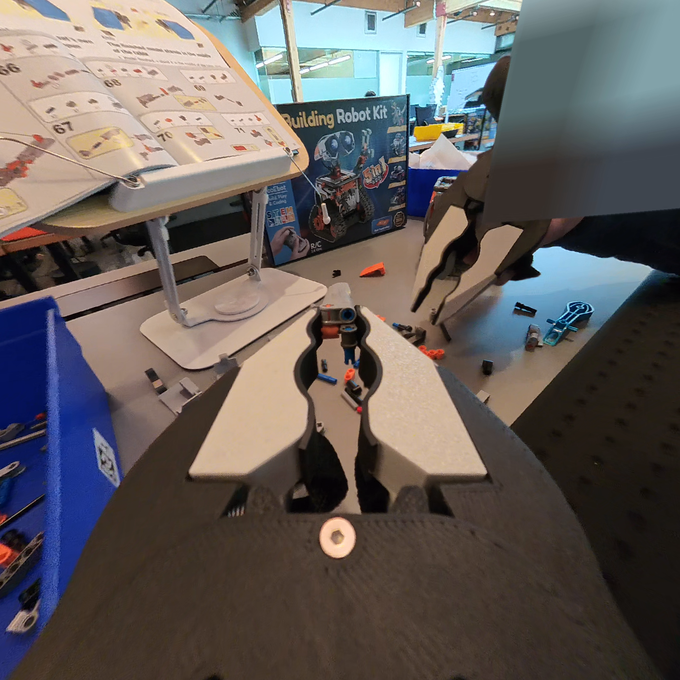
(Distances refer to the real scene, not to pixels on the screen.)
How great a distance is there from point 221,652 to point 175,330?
15.29 inches

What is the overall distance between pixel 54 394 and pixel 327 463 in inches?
6.28

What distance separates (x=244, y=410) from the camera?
7.9cm

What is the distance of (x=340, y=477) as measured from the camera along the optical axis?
0.643 ft

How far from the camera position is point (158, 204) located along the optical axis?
244mm

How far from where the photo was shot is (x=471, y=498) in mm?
59

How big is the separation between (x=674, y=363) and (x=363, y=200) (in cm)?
48.2

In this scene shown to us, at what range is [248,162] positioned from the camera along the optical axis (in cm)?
29.3

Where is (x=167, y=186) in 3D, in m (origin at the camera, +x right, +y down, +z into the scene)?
(-0.143, -0.127, 0.237)

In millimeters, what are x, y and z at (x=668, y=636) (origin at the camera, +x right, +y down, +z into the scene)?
(140, 126, 122)

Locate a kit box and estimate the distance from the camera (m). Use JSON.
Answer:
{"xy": [342, 176], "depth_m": 0.504}

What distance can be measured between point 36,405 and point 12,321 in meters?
0.082

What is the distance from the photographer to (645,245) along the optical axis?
29.4 cm

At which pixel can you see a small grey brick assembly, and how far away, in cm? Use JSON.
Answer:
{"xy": [338, 299], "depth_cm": 13.2}

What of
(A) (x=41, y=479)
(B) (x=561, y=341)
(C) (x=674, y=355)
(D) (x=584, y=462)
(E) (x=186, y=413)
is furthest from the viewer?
(B) (x=561, y=341)

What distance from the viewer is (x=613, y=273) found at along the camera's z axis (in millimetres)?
405

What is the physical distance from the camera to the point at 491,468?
0.064m

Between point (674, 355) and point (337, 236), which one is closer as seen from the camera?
point (674, 355)

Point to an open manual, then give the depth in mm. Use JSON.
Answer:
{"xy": [110, 110], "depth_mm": 224}

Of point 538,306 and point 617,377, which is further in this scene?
point 538,306
